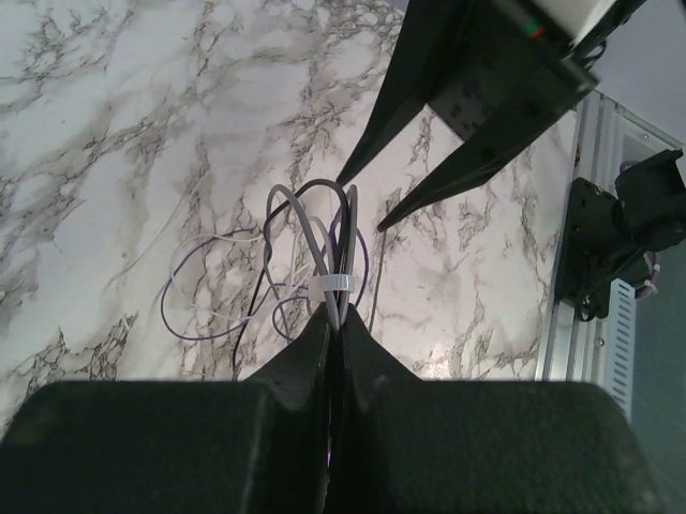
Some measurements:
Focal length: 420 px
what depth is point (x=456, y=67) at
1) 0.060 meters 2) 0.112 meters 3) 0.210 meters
3
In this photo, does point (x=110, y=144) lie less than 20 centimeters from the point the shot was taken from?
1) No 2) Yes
1
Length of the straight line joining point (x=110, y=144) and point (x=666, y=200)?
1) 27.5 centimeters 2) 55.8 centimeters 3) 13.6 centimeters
2
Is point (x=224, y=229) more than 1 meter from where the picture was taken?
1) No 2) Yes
1
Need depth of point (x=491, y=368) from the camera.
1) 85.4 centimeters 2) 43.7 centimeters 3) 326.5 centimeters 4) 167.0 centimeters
2
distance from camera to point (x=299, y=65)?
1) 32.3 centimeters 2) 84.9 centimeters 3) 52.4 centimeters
3
